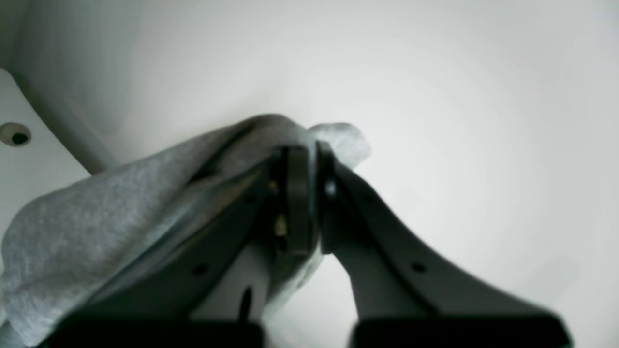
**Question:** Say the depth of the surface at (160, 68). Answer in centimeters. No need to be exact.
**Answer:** The depth is 58 cm.

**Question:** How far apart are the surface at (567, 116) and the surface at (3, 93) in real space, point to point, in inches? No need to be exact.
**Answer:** Estimated: 44 in.

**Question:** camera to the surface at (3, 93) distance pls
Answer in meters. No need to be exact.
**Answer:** That's 0.56 m.

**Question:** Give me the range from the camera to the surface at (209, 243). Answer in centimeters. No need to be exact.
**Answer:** Approximately 7 cm.

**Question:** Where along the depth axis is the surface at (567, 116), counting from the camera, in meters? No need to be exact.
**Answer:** The surface at (567, 116) sits about 0.43 m away.

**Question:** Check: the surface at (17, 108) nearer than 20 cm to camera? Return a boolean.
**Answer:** false

